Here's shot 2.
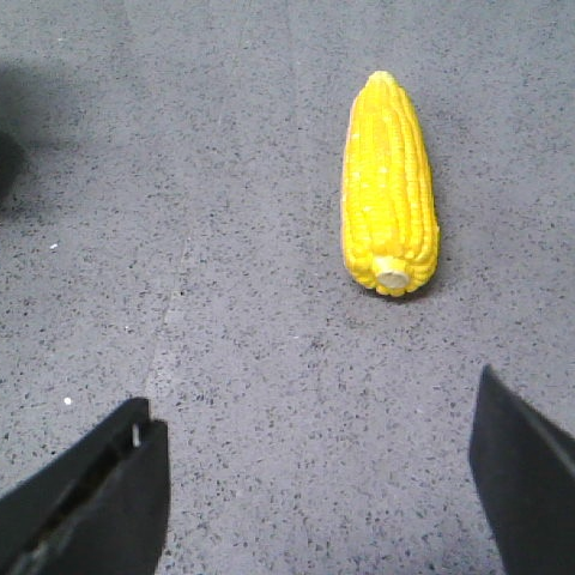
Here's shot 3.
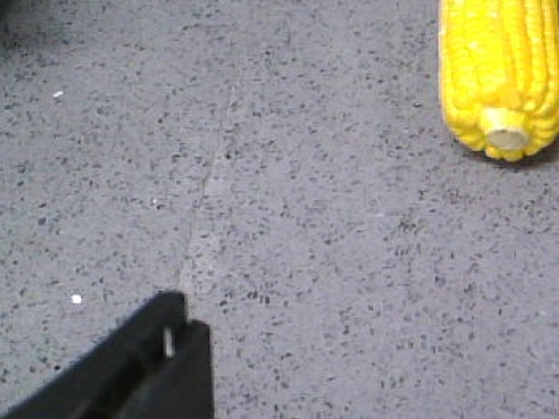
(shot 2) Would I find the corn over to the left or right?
right
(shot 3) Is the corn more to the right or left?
right
